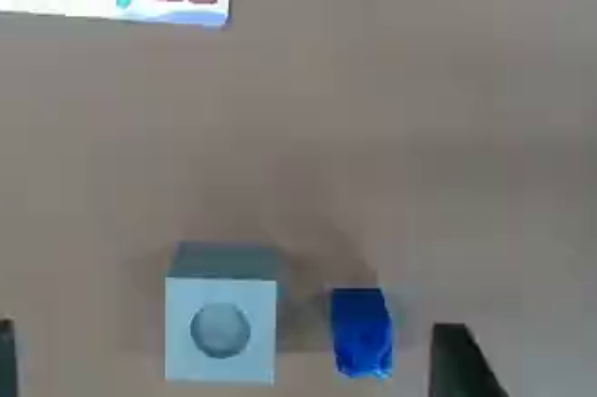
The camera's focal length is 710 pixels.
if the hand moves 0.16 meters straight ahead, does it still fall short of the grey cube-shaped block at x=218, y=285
yes
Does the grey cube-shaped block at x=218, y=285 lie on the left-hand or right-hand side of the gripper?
left
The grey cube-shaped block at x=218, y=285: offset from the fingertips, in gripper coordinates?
left by 0.035 meters, down by 0.146 meters, forward by 0.396 meters
